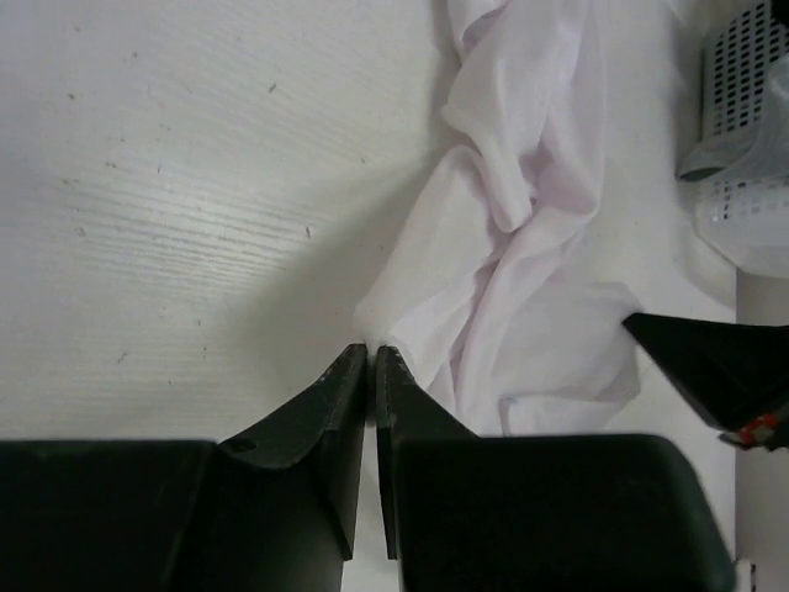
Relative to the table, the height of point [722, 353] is 10 cm.
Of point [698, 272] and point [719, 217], point [698, 272] is lower.
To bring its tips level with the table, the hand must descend 7 cm.
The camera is 19 cm above the table.
